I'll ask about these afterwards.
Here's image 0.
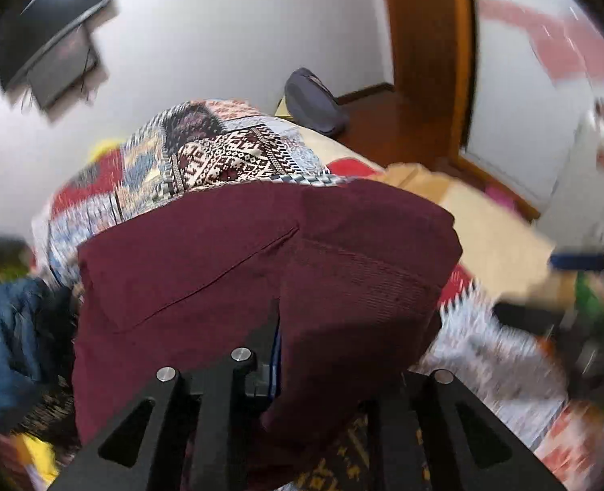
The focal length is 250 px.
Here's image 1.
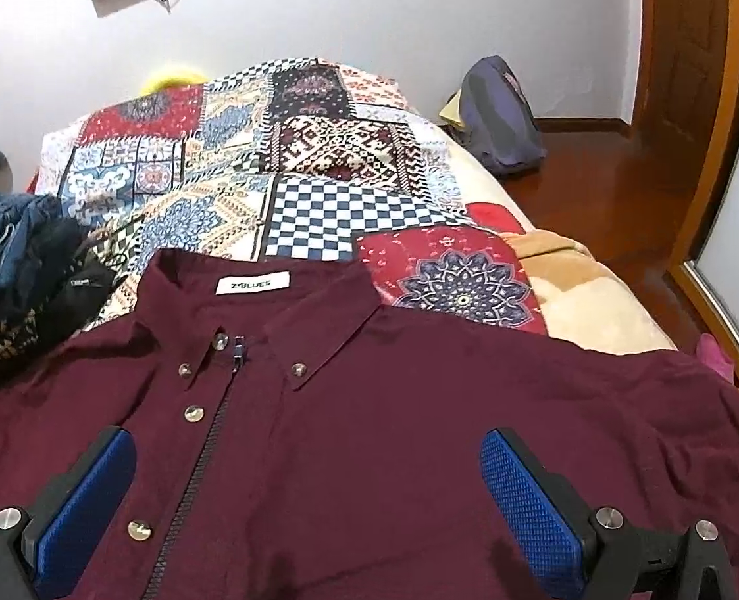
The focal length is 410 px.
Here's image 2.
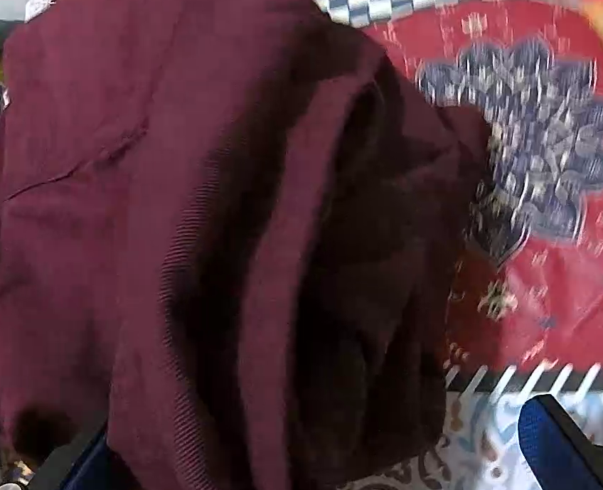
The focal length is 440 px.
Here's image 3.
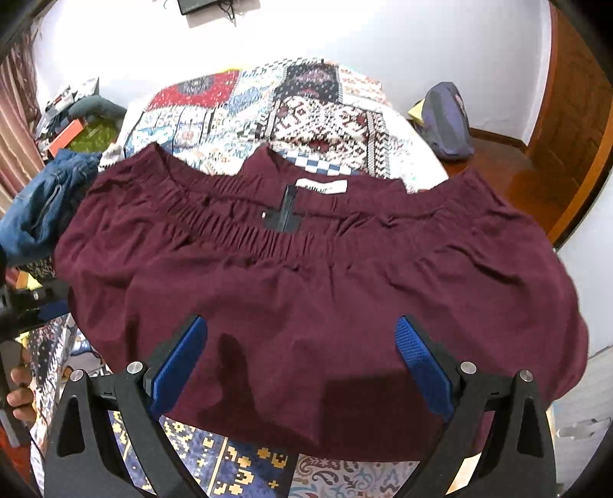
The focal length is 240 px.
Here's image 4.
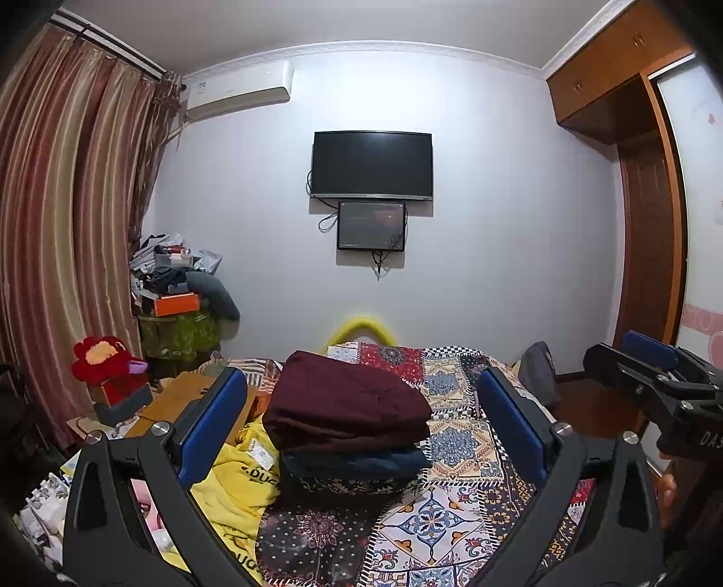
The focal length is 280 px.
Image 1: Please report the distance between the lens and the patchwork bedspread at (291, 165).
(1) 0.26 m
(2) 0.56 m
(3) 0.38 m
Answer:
(2) 0.56 m
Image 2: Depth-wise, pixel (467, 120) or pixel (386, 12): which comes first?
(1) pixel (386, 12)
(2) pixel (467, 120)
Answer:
(2) pixel (467, 120)
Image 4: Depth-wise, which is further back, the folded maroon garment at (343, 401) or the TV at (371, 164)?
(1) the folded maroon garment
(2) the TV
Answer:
(2) the TV
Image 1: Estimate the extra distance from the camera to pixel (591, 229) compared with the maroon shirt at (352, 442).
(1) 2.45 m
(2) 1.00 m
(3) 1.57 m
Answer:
(2) 1.00 m
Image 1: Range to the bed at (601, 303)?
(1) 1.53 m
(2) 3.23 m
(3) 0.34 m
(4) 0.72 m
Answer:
(3) 0.34 m
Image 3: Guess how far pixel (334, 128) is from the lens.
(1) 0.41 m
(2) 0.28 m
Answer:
(1) 0.41 m
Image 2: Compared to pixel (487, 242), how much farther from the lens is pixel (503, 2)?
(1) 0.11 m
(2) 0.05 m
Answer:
(2) 0.05 m
